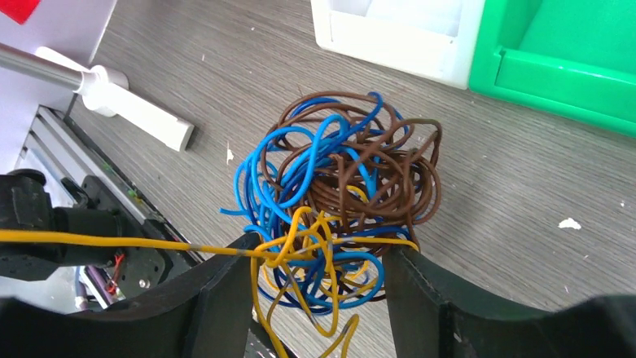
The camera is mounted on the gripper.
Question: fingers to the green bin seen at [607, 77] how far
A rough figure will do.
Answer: 16 cm

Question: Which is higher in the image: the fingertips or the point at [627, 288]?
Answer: the fingertips

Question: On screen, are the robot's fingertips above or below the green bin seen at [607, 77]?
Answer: below

